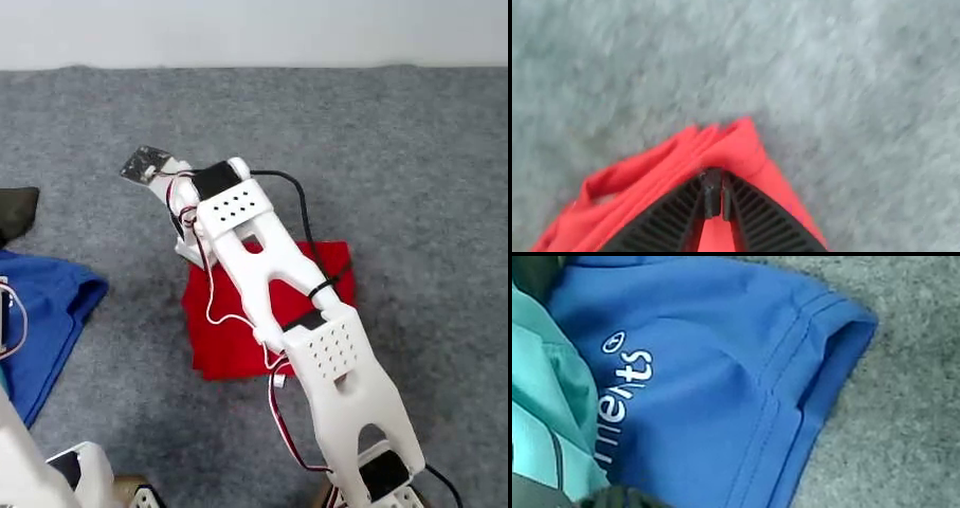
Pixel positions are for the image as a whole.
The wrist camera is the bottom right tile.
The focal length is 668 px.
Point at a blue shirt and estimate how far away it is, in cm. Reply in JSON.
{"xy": [708, 391], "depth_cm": 28.5}
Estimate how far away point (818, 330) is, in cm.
25.9
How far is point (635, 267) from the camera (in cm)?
30.2
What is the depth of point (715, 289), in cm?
29.4
